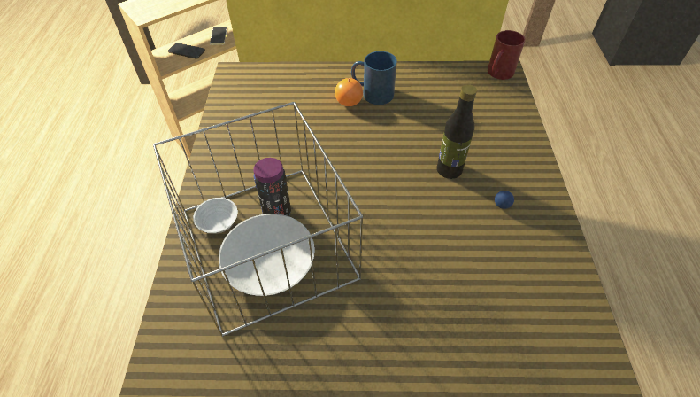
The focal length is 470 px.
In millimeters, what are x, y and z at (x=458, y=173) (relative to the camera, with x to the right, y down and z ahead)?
(248, -57, 1075)

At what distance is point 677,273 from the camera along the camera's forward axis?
199.7 centimetres

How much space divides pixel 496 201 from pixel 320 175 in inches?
15.48

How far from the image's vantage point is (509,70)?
4.220ft

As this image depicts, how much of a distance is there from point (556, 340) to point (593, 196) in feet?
5.369

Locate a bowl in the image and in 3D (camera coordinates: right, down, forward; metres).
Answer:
[215, 215], at (-0.292, 0.037, 1.013)

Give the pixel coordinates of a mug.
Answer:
(505,54)

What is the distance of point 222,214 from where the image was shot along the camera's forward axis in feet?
3.329

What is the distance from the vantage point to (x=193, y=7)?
6.287ft

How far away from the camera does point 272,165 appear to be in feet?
3.001

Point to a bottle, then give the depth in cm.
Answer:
(457,136), 98.0 cm

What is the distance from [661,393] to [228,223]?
65.48 inches

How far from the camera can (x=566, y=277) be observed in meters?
0.924

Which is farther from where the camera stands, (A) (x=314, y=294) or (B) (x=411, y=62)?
(B) (x=411, y=62)

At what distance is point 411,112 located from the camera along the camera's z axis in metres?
1.225

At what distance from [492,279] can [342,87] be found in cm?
59.8

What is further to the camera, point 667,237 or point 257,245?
point 667,237

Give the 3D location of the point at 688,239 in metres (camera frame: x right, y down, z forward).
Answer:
(1.490, 0.182, 2.102)

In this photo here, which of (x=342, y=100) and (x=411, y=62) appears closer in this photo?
(x=342, y=100)

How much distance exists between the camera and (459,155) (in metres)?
1.024
